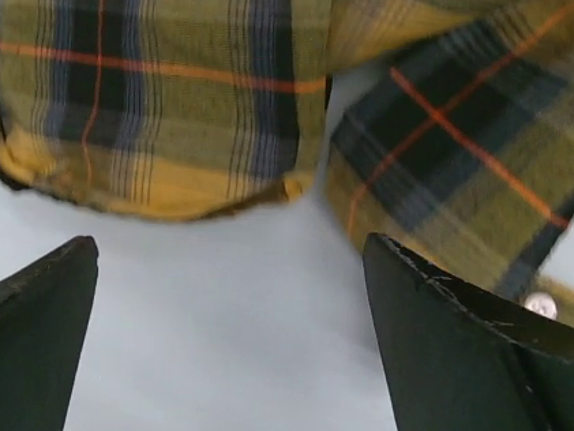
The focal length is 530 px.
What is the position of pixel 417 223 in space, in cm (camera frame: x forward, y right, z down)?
(19.5, 4.7, 0.2)

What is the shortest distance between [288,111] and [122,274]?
0.14m

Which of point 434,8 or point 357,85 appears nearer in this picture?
point 434,8

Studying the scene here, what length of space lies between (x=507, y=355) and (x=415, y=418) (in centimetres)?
4.5

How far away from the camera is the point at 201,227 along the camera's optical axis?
0.879 feet

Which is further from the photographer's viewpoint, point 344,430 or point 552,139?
point 344,430

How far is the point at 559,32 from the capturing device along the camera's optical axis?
0.602 feet

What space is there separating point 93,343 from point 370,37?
0.738 feet

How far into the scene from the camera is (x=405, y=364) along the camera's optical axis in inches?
4.67

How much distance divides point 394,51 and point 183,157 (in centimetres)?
9.5

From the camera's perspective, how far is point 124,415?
303 mm

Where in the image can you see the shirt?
[162, 59]

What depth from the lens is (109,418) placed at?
1.004ft

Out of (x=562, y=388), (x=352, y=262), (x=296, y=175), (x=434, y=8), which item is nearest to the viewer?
(x=562, y=388)

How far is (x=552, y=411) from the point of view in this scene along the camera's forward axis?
66 millimetres

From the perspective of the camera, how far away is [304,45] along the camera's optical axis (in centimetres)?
18.6

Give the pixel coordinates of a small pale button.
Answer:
[539,304]

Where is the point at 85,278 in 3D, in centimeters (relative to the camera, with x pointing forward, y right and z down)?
(13.2, -5.2, 1.6)

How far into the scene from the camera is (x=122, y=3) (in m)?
0.21
